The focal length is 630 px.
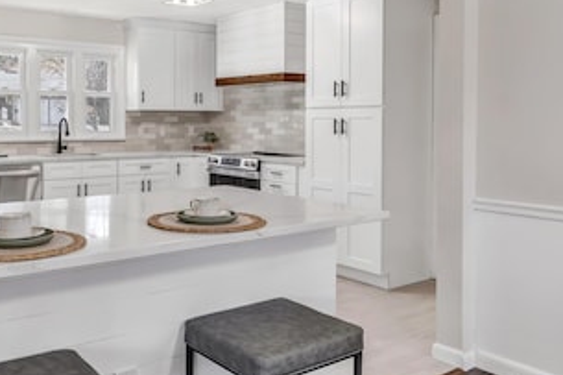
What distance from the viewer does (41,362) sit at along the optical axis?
164 centimetres

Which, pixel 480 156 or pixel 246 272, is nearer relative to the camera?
pixel 246 272

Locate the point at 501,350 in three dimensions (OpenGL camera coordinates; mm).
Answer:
(1080, -802, -3193)

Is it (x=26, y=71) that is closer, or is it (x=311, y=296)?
(x=311, y=296)

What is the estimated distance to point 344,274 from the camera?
510cm

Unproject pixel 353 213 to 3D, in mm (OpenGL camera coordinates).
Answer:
(270, -97, -2416)

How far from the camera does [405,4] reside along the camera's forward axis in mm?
4653

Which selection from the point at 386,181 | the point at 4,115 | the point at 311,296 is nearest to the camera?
the point at 311,296

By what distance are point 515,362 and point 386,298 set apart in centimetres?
143

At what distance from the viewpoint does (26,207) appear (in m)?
2.42

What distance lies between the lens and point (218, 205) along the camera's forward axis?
2.14m

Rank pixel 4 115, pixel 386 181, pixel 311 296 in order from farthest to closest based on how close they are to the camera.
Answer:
pixel 4 115, pixel 386 181, pixel 311 296

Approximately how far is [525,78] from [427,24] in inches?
77.9

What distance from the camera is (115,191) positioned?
18.4 feet

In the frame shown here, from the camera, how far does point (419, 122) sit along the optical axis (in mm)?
4870

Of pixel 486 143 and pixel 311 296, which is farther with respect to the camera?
pixel 486 143

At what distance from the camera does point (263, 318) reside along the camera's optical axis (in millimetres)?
2065

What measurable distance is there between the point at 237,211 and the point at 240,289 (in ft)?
1.01

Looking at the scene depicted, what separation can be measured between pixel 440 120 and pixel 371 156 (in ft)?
4.57

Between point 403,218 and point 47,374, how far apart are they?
11.7ft

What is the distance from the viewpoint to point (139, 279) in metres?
2.00

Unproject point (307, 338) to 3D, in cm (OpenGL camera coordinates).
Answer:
(8, -46, -193)

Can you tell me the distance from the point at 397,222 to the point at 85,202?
280 cm
